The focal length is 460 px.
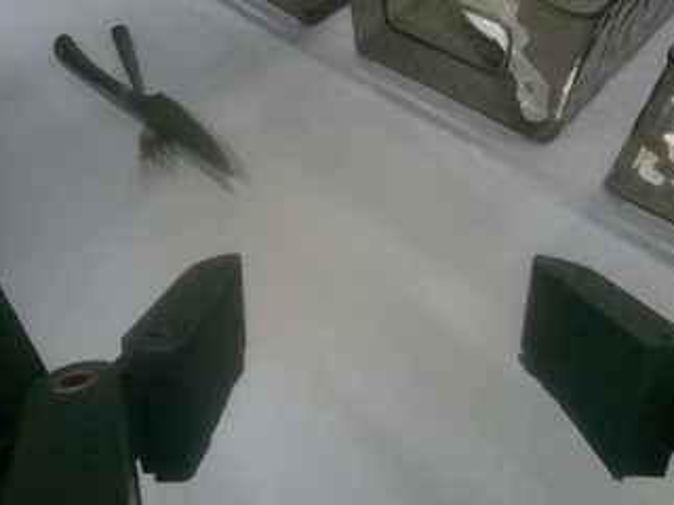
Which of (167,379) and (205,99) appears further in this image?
(205,99)

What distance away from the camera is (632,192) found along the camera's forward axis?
222mm

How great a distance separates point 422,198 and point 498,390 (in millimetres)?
105

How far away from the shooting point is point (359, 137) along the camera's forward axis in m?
0.28

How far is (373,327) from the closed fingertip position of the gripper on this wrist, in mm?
103

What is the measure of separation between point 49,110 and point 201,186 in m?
0.15

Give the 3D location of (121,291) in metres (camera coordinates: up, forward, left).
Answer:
(-0.020, 0.238, 0.112)

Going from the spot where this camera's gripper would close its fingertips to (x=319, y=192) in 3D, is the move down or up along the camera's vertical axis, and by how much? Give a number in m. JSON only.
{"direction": "up", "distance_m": 0.040}

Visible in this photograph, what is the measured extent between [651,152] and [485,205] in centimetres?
7.6

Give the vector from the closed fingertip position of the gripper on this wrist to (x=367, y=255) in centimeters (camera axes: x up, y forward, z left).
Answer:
(0.5, 12.0, -0.5)

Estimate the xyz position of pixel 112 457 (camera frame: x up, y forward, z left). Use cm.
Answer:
(-2.3, 5.2, 2.5)

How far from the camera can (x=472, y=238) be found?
0.23m

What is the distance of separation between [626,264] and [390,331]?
0.12m

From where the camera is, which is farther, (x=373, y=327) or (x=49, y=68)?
(x=49, y=68)

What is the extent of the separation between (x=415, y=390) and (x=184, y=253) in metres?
0.14

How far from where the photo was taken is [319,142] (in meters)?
0.28

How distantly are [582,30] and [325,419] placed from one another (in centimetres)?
20.1

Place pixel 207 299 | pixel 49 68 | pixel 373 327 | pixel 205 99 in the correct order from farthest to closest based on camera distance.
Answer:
pixel 49 68 > pixel 205 99 > pixel 373 327 > pixel 207 299

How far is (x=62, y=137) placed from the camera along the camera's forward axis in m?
0.31

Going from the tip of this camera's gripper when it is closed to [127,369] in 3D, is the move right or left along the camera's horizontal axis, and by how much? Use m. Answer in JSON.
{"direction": "left", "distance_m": 0.041}

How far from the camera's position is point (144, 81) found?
0.33 metres

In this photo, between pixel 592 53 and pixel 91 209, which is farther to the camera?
pixel 91 209

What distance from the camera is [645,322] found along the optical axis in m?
0.07

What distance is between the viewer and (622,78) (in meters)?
0.27

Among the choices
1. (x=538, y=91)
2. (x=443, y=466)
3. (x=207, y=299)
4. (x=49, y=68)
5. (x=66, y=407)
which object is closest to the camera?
(x=66, y=407)

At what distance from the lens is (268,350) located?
212 millimetres

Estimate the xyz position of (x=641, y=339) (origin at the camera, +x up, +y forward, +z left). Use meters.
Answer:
(-0.013, 0.067, -0.045)
